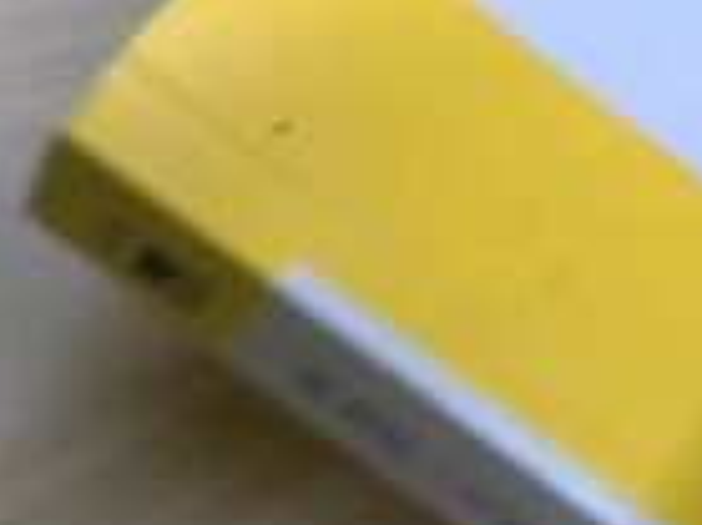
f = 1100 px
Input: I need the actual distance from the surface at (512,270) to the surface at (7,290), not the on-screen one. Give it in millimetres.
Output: about 69 millimeters
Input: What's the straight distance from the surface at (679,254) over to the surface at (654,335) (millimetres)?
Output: about 9 millimeters
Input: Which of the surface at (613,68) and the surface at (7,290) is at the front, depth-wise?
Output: the surface at (613,68)
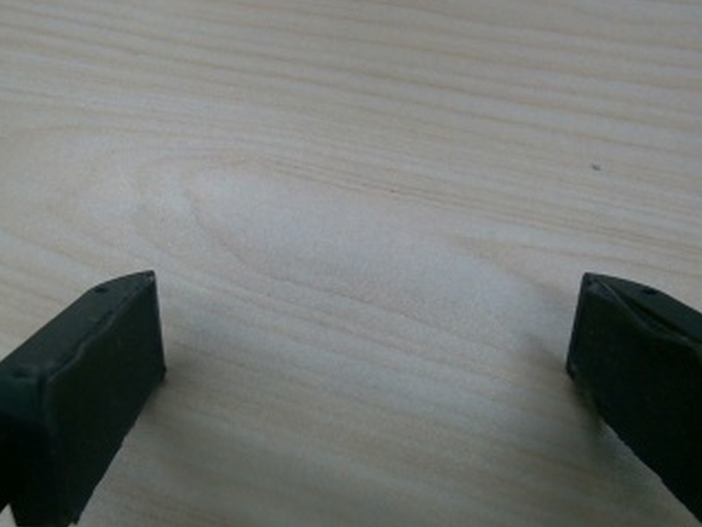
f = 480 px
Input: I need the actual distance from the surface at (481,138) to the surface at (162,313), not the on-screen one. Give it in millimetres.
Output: about 92 millimeters
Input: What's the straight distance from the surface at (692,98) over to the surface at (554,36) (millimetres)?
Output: about 42 millimeters
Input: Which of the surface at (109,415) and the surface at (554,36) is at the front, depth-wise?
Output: the surface at (109,415)
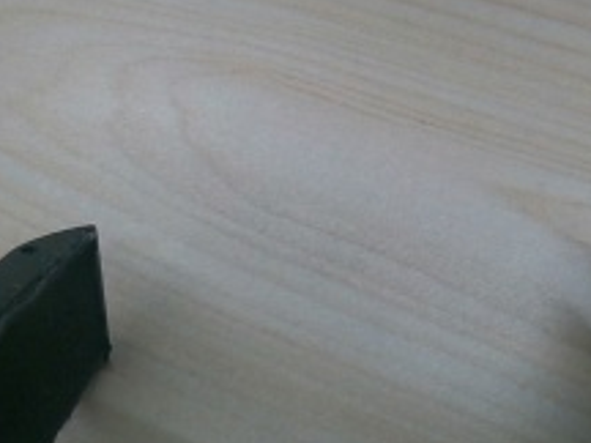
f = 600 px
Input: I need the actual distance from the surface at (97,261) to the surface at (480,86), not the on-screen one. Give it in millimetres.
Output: about 86 millimeters
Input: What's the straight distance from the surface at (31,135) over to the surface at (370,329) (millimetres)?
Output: about 77 millimeters
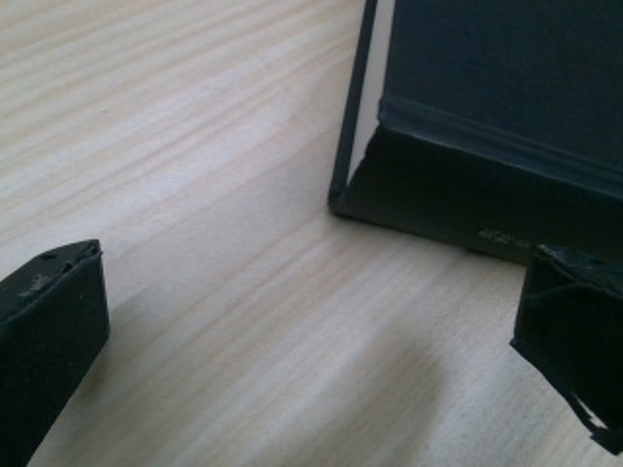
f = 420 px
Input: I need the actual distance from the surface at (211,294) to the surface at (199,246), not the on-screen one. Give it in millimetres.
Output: about 14 millimeters
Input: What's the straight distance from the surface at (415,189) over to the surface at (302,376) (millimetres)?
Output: about 54 millimeters
